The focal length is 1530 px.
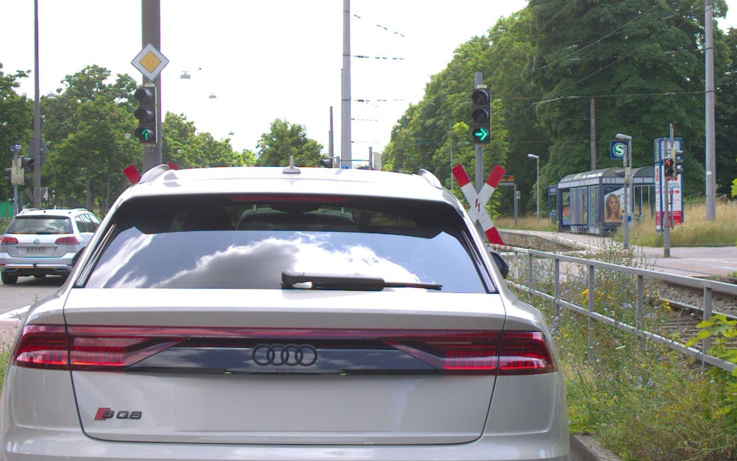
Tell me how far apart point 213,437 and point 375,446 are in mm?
497

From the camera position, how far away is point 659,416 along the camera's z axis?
804 cm

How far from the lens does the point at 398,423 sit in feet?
15.5

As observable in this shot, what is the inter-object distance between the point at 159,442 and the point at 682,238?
49563 millimetres

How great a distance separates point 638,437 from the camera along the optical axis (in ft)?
26.8

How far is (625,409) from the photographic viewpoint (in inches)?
319

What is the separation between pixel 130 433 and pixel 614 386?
527cm

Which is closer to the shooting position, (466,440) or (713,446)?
(466,440)

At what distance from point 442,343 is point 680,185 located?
167 ft

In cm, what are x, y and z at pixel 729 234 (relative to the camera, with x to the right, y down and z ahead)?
(1211, 14, 5140)

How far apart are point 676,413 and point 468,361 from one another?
3585mm

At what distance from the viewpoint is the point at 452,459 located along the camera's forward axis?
4.71m

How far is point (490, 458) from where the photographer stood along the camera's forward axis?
185 inches

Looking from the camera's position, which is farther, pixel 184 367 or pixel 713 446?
pixel 713 446

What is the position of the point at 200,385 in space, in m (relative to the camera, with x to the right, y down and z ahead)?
(-0.51, 0.47, 4.67)

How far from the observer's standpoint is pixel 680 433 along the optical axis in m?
7.96

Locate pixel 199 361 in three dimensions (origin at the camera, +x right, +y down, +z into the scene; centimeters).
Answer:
(-52, 41, 475)

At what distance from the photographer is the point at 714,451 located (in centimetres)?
776

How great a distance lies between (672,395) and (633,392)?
52.2 inches

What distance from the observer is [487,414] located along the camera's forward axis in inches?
186
